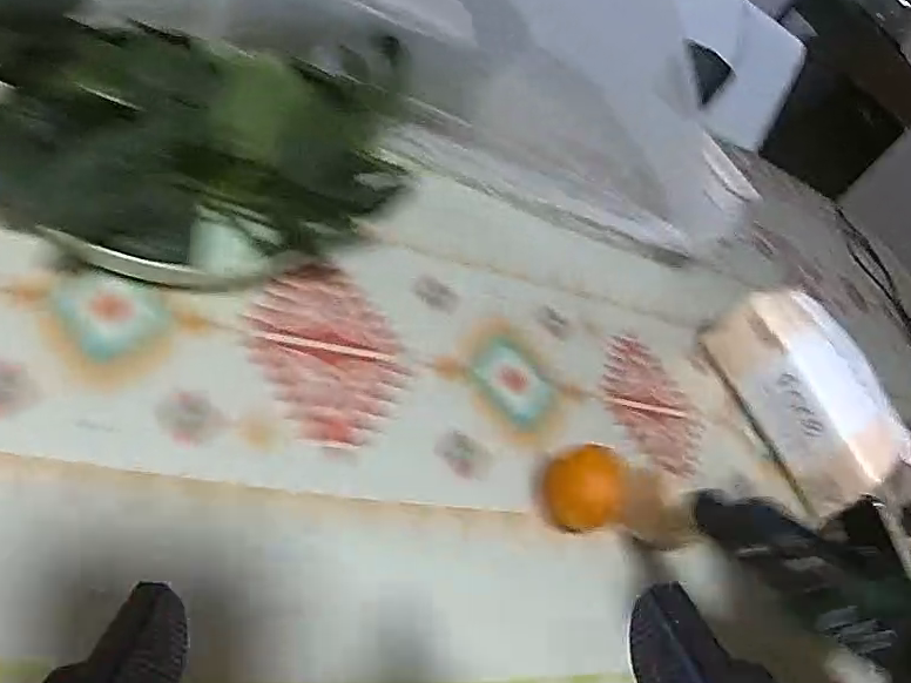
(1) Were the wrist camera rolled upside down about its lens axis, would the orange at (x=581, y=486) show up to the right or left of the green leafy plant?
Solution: left
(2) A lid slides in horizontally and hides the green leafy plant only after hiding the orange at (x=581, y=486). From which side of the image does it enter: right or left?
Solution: right
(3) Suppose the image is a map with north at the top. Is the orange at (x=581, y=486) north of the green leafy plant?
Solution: no
